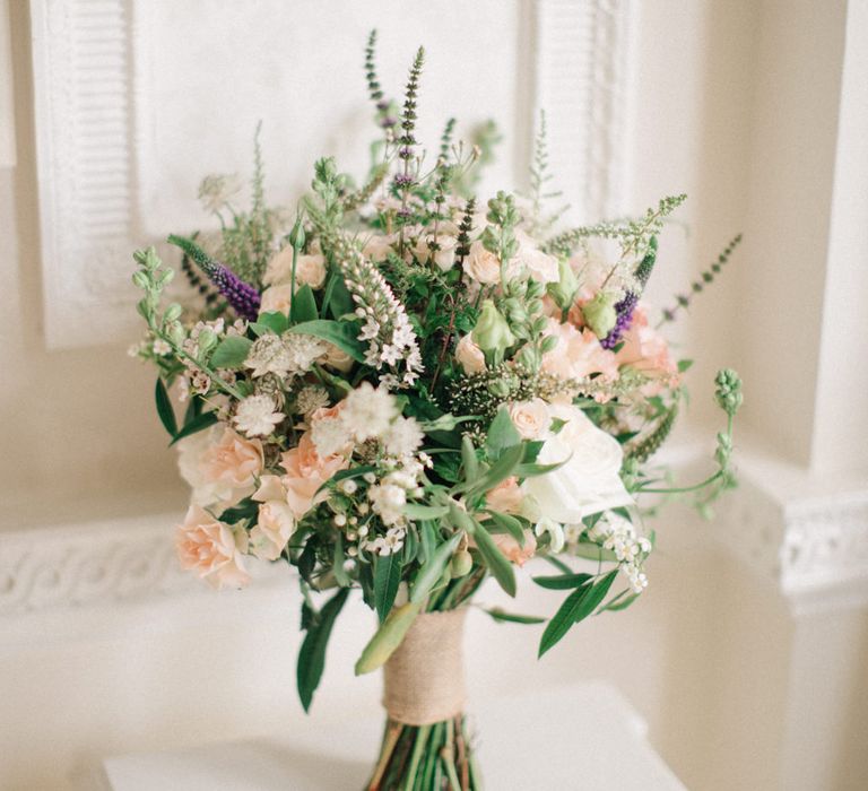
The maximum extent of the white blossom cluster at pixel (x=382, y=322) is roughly 0.1m.
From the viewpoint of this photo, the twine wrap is 1.5m away.
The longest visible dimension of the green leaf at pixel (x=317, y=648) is 0.1m.
